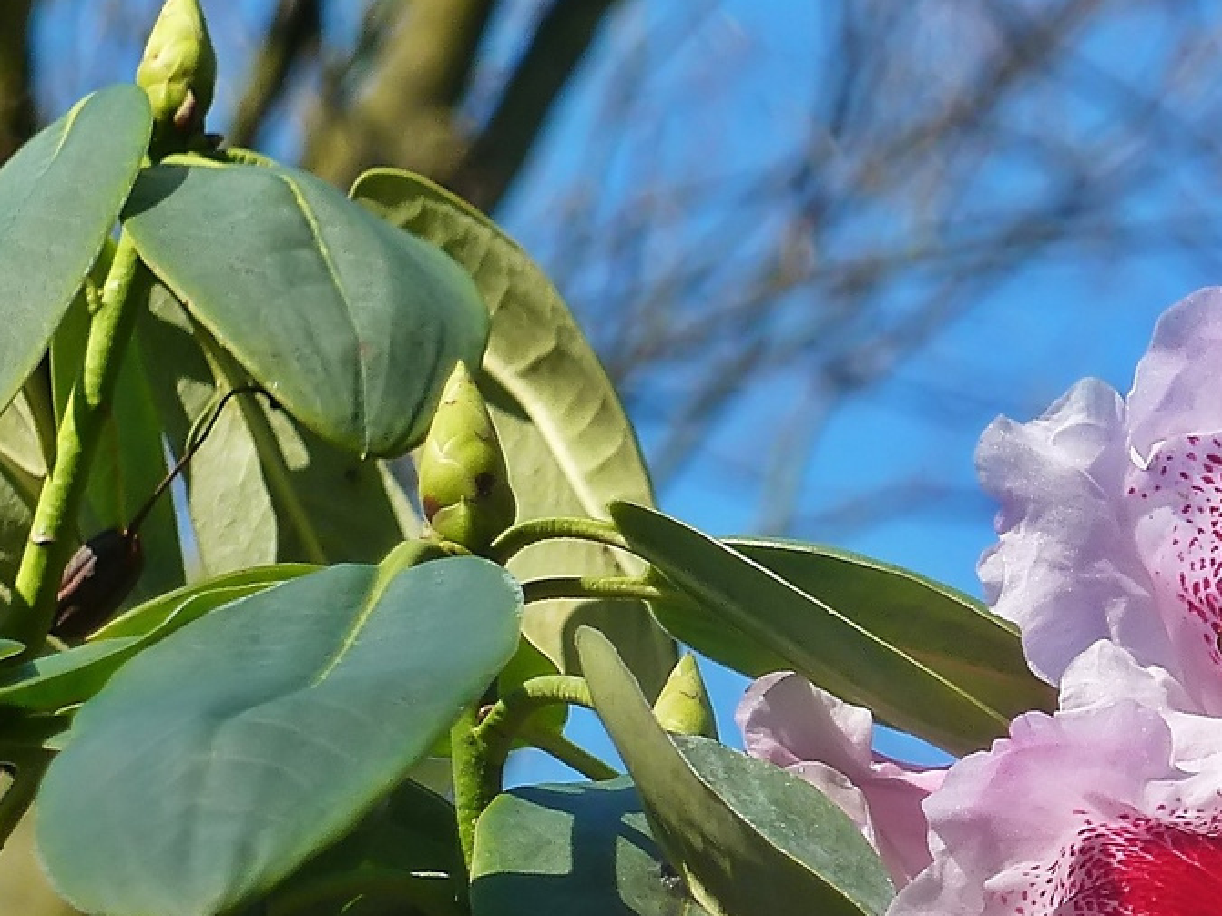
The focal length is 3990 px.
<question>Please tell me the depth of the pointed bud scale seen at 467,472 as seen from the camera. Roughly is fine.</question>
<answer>around 19 inches</answer>
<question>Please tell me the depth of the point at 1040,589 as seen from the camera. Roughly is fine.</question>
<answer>around 19 inches</answer>
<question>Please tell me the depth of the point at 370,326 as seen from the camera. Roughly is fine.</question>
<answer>around 18 inches</answer>
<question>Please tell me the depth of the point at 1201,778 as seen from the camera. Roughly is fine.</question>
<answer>around 18 inches</answer>
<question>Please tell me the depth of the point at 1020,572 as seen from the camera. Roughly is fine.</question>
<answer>around 19 inches</answer>
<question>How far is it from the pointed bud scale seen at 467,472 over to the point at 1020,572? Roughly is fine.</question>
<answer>around 3 inches</answer>
